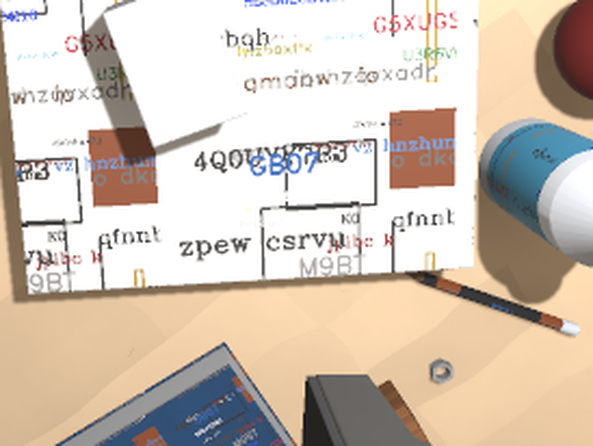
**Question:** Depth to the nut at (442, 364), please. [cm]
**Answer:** 57.9 cm.

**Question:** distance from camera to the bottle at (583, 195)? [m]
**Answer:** 0.447 m.

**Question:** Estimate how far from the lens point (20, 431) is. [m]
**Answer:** 0.554 m.

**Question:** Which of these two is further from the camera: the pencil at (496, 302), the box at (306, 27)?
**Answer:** The pencil.

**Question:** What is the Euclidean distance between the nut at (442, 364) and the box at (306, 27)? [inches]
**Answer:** 9.6 in.

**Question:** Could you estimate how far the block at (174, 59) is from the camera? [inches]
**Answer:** 15.7 in.

